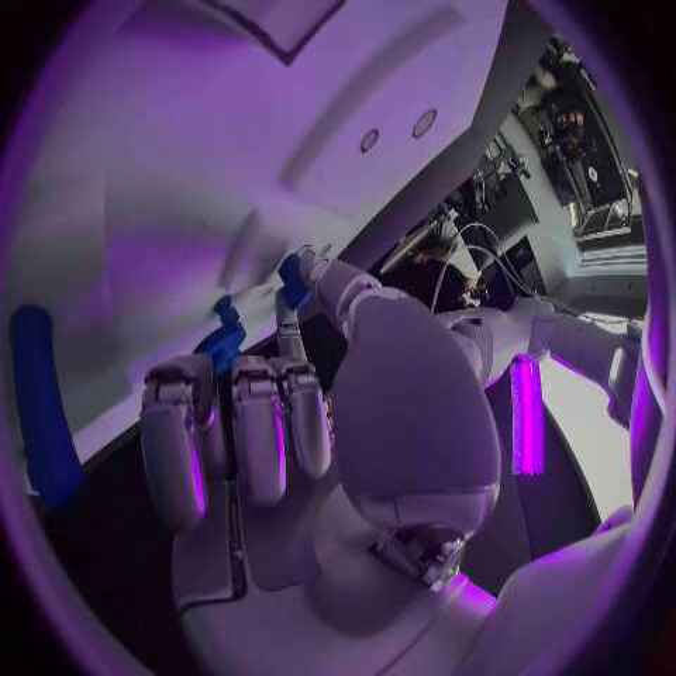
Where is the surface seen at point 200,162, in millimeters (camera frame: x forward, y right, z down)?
(42, -43, -46)

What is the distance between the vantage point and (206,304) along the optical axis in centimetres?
11.0

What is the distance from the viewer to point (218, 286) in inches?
4.20

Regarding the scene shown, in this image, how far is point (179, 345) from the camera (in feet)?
0.380

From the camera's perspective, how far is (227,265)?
0.096 m

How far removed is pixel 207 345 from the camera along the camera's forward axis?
0.144 m

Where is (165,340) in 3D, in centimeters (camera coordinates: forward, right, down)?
(9.5, -11.1, 0.1)

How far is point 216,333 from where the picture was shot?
0.488 feet

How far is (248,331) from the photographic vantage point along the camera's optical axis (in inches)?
8.88

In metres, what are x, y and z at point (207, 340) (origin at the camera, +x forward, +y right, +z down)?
(0.145, -0.111, 0.002)

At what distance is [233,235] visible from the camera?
0.081 metres

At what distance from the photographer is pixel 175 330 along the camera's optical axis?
0.099 metres
